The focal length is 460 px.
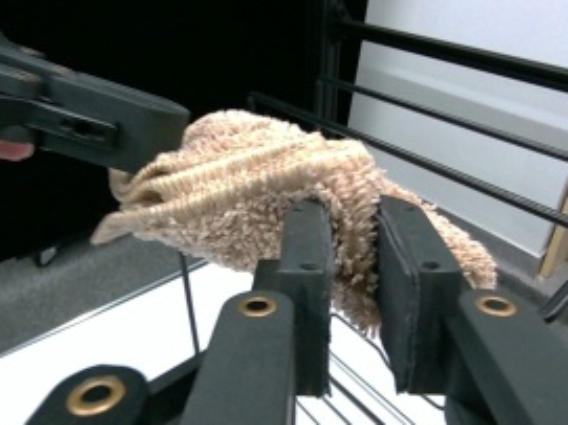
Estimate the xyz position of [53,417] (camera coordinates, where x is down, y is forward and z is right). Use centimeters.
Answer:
(2.2, 5.1, -2.5)

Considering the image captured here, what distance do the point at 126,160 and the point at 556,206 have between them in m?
1.39

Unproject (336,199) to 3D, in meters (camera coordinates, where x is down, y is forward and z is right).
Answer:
(-0.003, 0.107, 0.013)

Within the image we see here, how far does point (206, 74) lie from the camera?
1.34 meters

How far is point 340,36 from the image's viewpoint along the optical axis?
129.3cm

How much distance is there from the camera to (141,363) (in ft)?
1.40

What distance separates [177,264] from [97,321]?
1.04 meters

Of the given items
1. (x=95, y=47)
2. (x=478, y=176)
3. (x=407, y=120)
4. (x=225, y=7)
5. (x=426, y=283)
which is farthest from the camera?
(x=407, y=120)

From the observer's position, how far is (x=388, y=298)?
0.09 metres

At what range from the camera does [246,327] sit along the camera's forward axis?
0.203 feet

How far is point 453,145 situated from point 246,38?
736 mm

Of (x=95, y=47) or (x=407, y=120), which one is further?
(x=407, y=120)

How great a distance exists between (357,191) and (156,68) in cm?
125.3

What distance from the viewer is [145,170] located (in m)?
0.15

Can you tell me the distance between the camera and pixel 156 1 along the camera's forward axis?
3.811 ft

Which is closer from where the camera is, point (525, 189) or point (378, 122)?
point (525, 189)

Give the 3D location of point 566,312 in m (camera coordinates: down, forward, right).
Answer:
(0.290, 1.263, 0.816)

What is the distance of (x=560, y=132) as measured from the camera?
117.8 centimetres

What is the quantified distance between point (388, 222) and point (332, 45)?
130.8cm

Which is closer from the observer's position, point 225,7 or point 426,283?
point 426,283

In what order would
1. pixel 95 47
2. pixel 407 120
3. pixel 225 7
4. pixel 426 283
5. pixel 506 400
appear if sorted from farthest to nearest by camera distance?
1. pixel 407 120
2. pixel 225 7
3. pixel 95 47
4. pixel 426 283
5. pixel 506 400

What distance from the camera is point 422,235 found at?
0.281 feet

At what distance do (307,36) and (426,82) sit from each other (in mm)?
424
